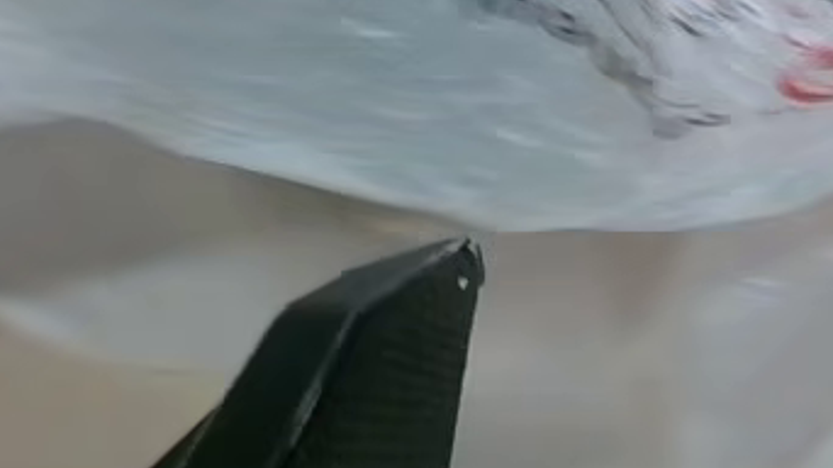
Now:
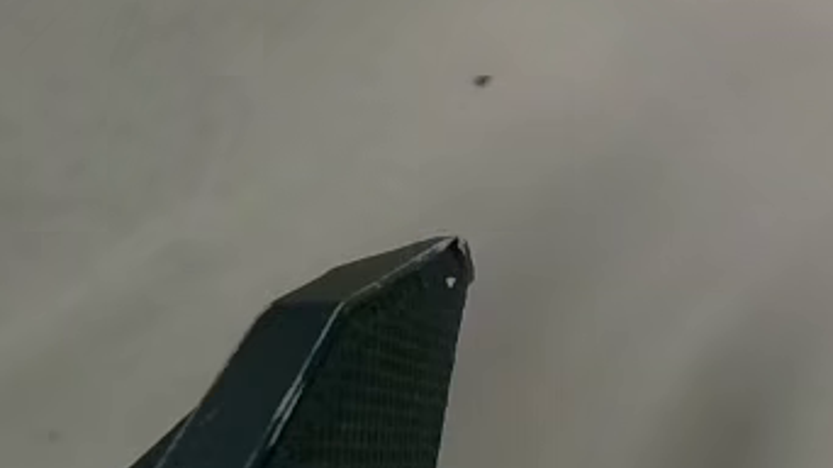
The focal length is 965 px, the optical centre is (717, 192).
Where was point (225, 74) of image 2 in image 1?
out of view
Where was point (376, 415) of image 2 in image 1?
on the gripper
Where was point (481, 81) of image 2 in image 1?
out of view
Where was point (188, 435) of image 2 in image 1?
on the gripper
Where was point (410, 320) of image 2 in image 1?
on the gripper
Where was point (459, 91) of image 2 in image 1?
out of view
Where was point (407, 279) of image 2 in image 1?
on the gripper
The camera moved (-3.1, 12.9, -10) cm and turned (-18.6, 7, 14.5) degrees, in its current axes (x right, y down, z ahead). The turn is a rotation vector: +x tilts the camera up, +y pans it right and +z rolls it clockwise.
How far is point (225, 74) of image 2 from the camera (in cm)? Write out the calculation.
In image 1: out of view, so can't triangulate
Estimated depth ≈ 20.6 cm
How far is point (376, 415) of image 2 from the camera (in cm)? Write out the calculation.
In image 1: it moves with the camera, so can't triangulate
Estimated depth ≈ 7.7 cm
